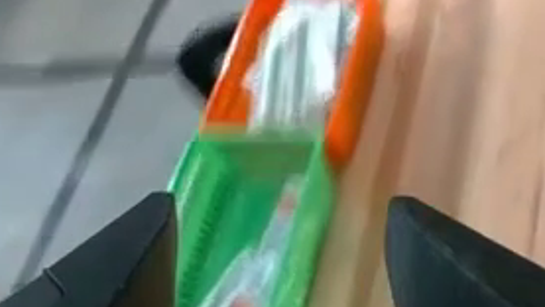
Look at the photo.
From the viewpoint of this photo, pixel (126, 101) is 209 cm away.
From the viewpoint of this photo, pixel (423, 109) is 46 cm away.
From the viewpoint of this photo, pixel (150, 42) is 222 cm away.
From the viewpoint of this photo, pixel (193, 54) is 56 cm away.
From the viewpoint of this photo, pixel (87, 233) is 184 cm away.
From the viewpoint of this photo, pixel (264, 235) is 45 cm away.
